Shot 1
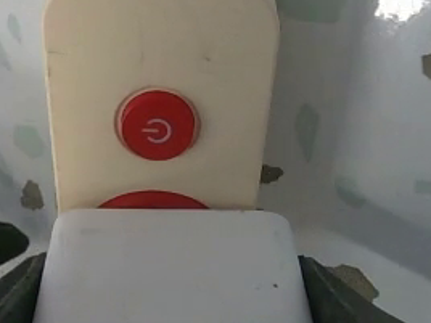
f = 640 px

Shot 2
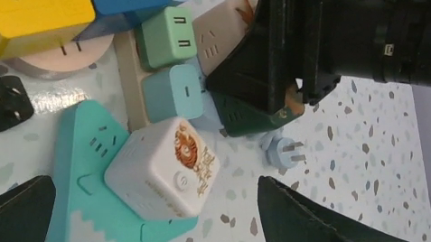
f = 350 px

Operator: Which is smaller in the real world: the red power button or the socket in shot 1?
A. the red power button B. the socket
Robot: A. the red power button
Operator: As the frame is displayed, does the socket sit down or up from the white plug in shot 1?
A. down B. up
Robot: B. up
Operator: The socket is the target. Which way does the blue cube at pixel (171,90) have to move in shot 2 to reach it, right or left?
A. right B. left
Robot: B. left
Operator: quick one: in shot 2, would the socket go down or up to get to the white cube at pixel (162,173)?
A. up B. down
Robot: A. up
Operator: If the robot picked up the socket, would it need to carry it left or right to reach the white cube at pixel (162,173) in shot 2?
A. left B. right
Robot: B. right
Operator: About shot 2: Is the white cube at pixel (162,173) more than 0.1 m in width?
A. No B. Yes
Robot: A. No
